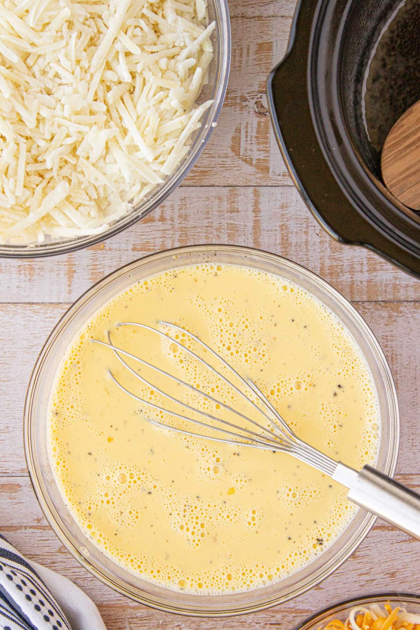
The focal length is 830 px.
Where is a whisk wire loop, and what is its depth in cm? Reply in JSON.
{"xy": [236, 438], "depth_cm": 50.3}
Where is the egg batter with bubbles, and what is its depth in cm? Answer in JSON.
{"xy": [197, 477], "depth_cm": 50.1}
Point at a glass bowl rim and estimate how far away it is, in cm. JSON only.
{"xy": [114, 579], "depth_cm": 51.2}
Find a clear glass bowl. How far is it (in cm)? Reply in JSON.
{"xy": [54, 494], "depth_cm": 51.6}
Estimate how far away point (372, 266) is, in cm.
51.0
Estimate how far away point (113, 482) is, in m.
0.50
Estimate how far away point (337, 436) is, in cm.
50.3
